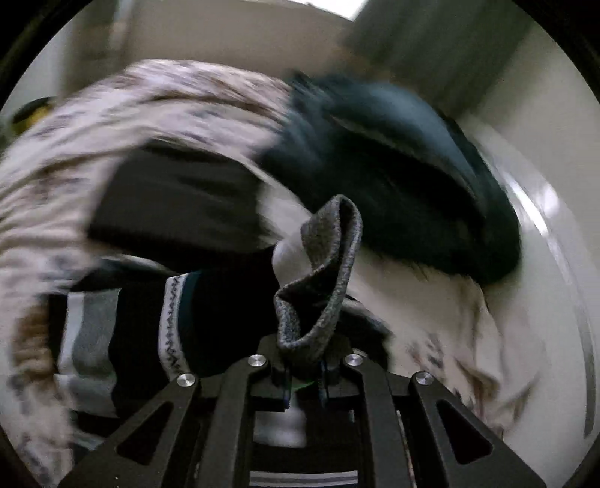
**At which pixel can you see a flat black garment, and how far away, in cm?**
[180, 203], 25.4 cm

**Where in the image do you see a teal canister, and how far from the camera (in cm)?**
There isn't a teal canister in this view.

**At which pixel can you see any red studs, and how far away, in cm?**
No red studs in view, so I can't say.

